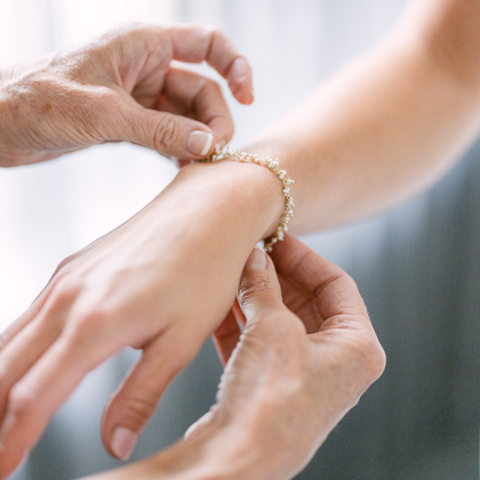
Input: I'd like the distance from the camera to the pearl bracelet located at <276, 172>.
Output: Roughly 328 mm from the viewpoint.
